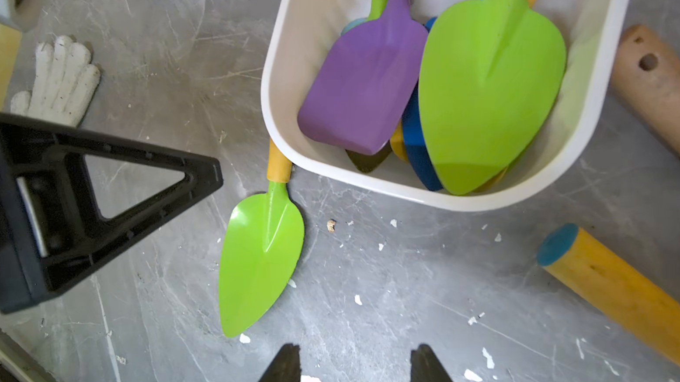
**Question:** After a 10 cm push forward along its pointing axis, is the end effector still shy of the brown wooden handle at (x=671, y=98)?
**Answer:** Nope

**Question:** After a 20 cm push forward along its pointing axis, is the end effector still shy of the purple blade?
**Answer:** Nope

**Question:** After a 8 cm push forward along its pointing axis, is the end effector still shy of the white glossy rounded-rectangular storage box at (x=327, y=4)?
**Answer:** Yep

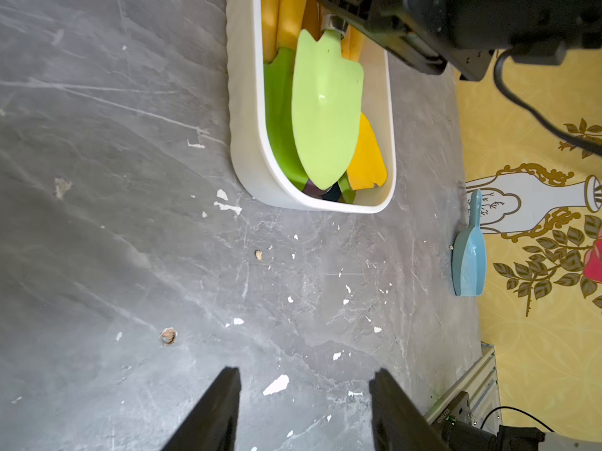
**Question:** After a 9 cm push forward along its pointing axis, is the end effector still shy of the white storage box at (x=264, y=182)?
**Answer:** Yep

